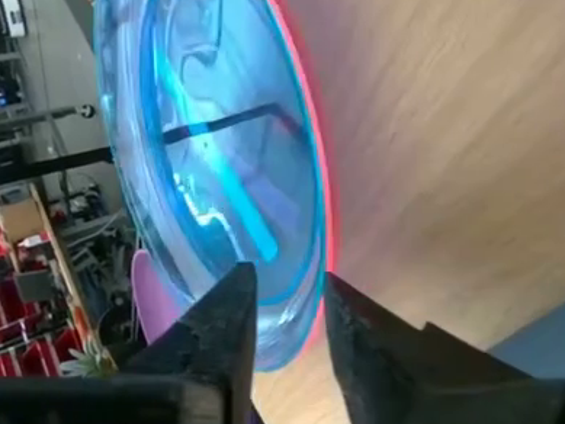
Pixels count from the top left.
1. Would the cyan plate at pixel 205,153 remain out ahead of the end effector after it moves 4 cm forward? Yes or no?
Yes.
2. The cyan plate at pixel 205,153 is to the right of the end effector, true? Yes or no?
No.
